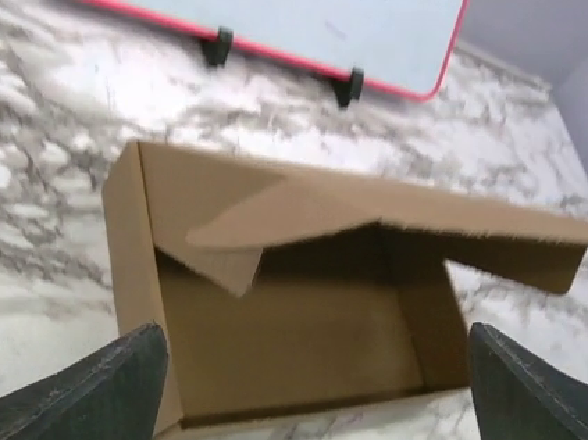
Operator: From where this photo was taken, how far away is the point at (x=546, y=53), in centimetres? Reply in plain English.
Robot: Seen from the camera, the point at (x=546, y=53) lies at a depth of 95.7 cm.
Operator: In this picture, how far from the camera is the point at (x=295, y=78), in centimetres? Reply in plain English.
Robot: Measured from the camera, the point at (x=295, y=78) is 62.3 cm away.
Operator: Depth to the point at (x=328, y=145), please. In centimetres, please. Reply in plain English.
Robot: The point at (x=328, y=145) lies at roughly 59.8 cm from the camera.
Operator: Report the depth value at the point at (x=81, y=322). In centimetres, please. Reply in plain English.
Robot: The distance from the camera to the point at (x=81, y=322) is 37.9 cm.
Operator: Judge whether the point at (x=170, y=407) lies more than 20 cm away from the camera. Yes or no?
Robot: Yes.
